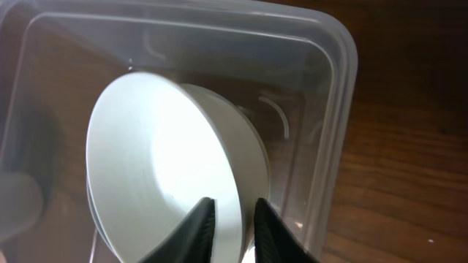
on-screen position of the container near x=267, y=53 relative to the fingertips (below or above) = above
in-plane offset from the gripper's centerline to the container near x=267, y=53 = right: 2.7 cm and up: 4.9 cm
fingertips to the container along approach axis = 12.1 cm
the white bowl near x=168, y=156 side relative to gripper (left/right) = left
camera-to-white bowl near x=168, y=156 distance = 16.2 cm
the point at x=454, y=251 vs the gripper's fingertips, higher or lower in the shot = lower
